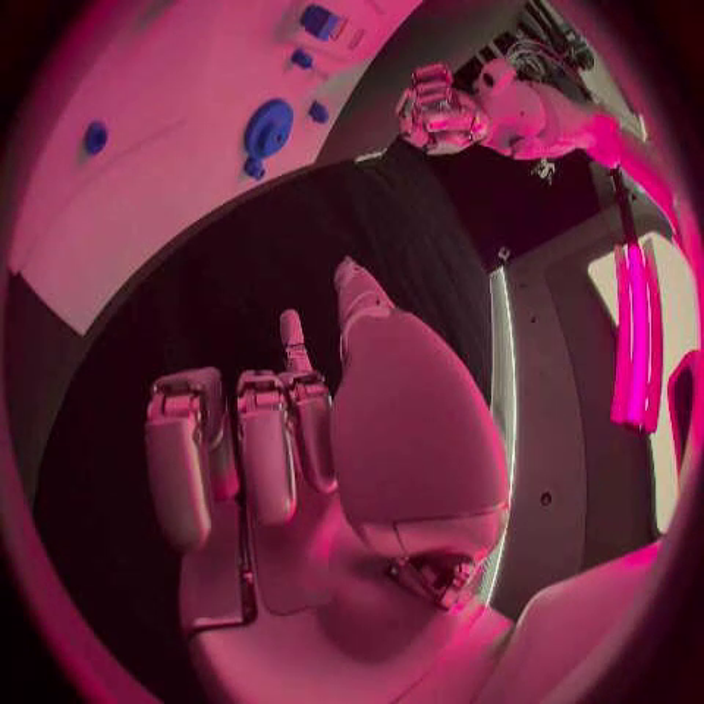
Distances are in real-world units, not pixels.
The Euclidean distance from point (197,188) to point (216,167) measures one inch.
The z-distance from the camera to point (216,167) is six inches.
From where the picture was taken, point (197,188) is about five inches away.
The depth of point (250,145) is six inches.
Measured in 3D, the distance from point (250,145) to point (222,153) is one inch.
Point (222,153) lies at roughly five inches from the camera.
